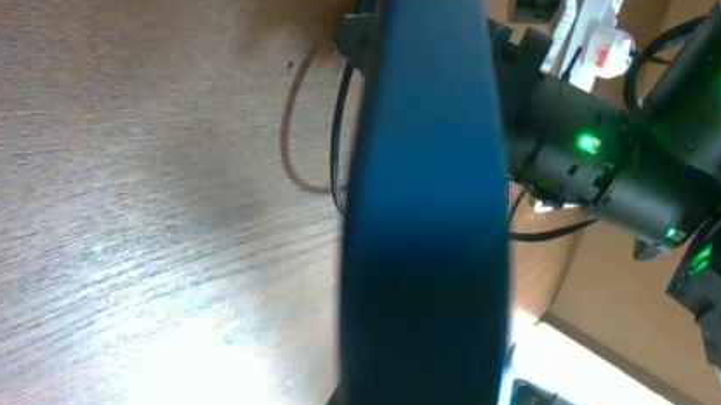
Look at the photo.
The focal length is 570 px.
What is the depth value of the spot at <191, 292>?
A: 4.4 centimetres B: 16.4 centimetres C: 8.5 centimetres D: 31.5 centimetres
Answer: D
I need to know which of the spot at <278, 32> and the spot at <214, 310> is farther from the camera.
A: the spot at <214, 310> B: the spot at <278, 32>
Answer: A
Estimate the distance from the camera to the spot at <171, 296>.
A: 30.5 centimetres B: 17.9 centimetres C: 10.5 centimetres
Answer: A
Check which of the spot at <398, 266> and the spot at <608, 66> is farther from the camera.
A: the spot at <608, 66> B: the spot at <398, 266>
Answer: A
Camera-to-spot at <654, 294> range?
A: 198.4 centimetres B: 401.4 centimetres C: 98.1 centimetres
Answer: C
